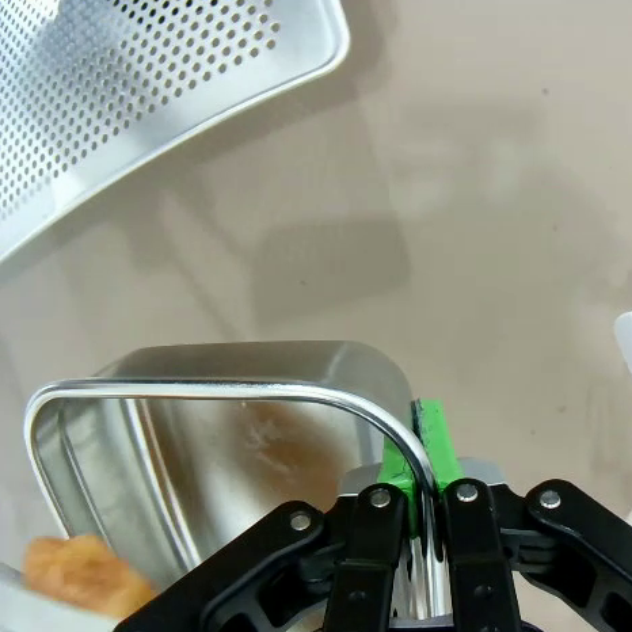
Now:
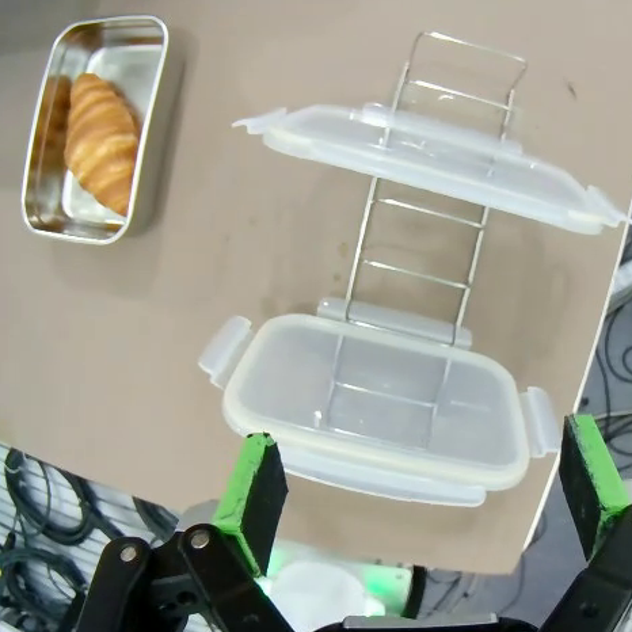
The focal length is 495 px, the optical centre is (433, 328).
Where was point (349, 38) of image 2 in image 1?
[624, 166]
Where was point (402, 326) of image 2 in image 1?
out of view
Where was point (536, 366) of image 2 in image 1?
out of view
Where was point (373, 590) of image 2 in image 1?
out of view
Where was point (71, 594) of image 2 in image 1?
out of view
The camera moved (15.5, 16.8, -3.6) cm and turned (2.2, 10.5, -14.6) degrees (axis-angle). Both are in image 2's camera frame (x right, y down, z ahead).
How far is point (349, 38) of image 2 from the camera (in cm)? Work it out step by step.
In image 1: (624, 166)
Lens distortion: too large to triangulate
Depth ~ 34.5 cm
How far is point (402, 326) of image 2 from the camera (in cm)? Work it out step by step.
In image 1: out of view, so can't triangulate
Depth ~ 39.6 cm
